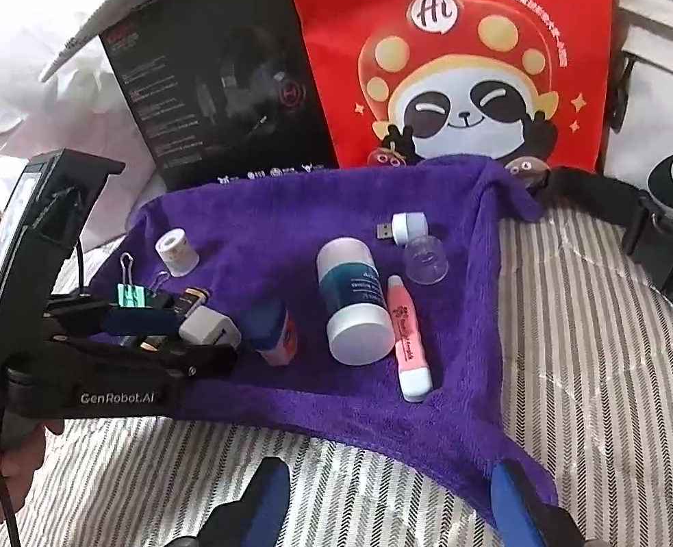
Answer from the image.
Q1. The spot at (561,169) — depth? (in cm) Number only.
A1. 30

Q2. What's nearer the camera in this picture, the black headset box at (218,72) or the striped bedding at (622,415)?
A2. striped bedding

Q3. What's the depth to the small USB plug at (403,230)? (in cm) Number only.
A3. 29

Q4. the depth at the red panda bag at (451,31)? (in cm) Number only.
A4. 26

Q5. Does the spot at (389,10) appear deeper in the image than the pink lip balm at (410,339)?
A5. Yes

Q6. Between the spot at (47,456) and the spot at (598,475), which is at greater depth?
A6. spot at (47,456)

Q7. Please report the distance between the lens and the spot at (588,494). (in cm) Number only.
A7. 15

